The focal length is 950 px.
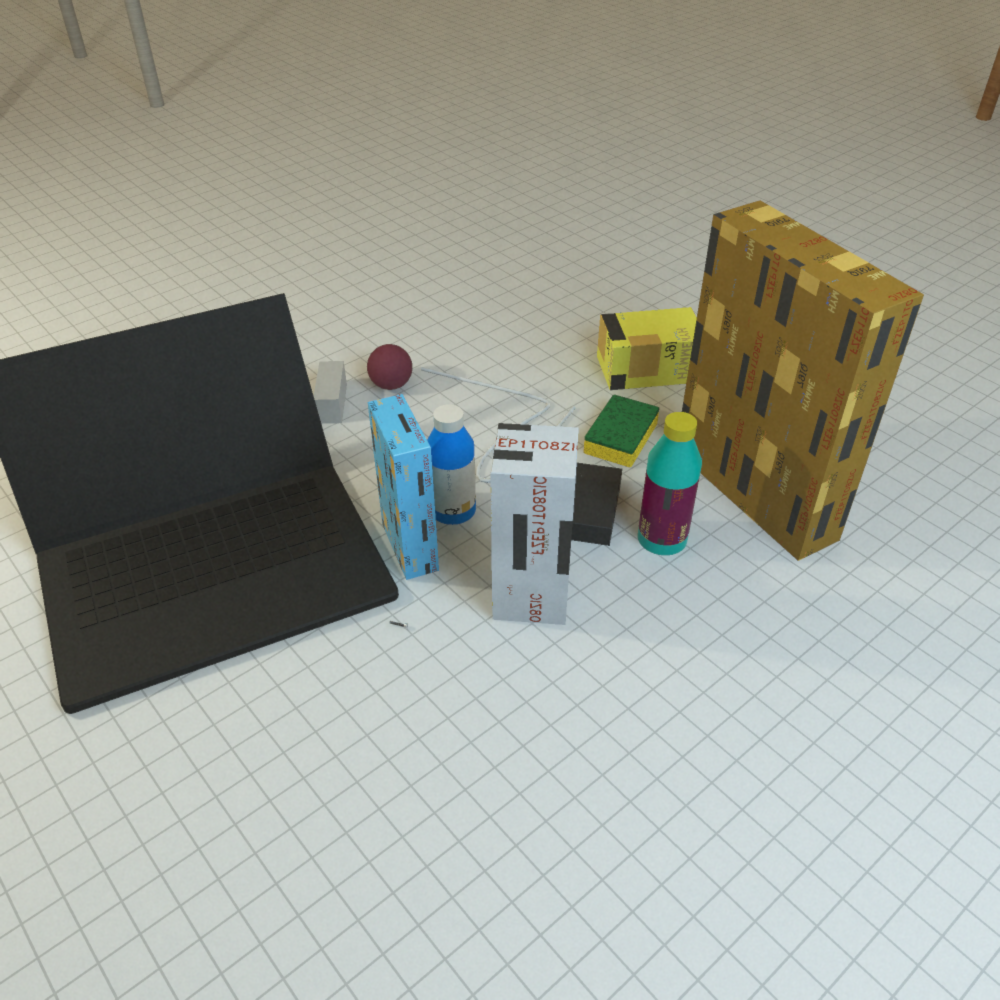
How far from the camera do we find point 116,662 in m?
0.871

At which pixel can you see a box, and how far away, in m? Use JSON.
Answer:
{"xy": [404, 485], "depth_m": 0.876}

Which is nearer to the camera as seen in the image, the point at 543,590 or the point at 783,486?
the point at 543,590

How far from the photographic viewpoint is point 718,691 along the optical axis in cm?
86.0

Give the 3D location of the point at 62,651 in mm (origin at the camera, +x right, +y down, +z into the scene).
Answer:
(-406, 140, 881)

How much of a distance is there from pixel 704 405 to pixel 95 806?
27.58 inches

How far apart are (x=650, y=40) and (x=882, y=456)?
1474 mm

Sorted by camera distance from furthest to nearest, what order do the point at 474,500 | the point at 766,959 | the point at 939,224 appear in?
the point at 939,224 > the point at 474,500 > the point at 766,959

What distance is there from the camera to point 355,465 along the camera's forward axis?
109.1cm

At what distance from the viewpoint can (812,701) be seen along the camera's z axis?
85.2cm

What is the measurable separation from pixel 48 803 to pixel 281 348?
50.3cm

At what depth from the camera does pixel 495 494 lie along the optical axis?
0.809m

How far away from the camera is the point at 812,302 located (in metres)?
0.833

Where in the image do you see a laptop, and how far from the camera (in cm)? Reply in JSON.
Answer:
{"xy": [180, 498], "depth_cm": 101.7}

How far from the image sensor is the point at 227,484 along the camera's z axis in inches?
40.67

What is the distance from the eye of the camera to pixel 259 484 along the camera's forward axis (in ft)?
3.432

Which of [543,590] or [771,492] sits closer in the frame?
[543,590]

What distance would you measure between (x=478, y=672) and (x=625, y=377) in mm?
471

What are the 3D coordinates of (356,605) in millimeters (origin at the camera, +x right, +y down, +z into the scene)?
(-139, 102, 921)
